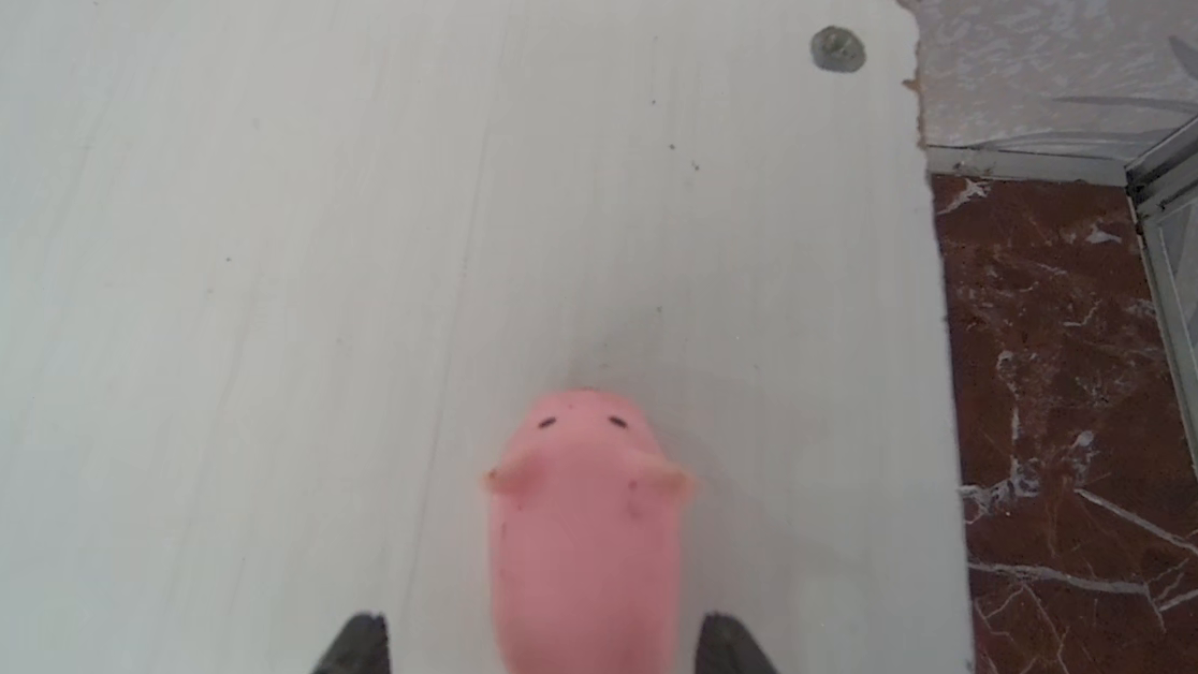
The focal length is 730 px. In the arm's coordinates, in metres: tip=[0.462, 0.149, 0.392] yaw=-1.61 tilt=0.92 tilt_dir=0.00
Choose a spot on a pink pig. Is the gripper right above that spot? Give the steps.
Pink pig: at (584, 486)
Where the gripper would land: (526, 646)
Offset right in the picture ≈ 0.008 m
Offset up in the picture ≈ 0.020 m
Picture right, in the arm's axes = (cos(yaw), sin(yaw)) = (cos(-1.61), sin(-1.61)) = (-0.039, -0.999)
Picture up, in the arm's axes = (-sin(yaw), cos(yaw)) = (0.999, -0.039)
Move = offset right * picture right + offset up * picture up = 0.008 * (-0.039, -0.999) + 0.020 * (0.999, -0.039) = (0.020, -0.009) m
Goal = tip + move = (0.462, 0.149) + (0.020, -0.009) = (0.482, 0.140) m
Distance to move = sqrt(0.020^2 + (-0.009)^2) = 0.022 m
Lined up (within 0.02 m)? 0.022 >= 0.02, so no
